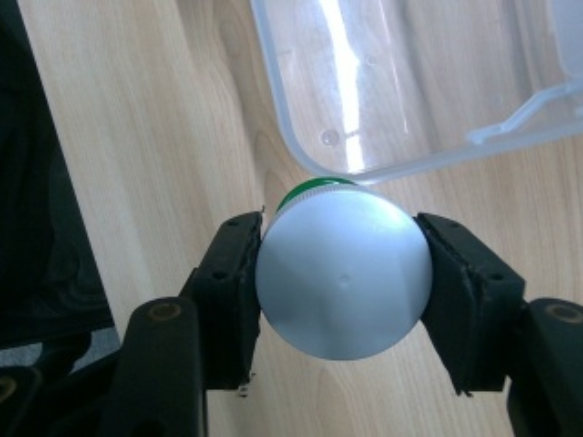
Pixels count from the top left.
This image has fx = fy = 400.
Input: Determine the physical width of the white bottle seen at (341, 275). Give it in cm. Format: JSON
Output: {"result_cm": 3.9}
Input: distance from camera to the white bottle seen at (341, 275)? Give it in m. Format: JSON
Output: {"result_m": 0.087}
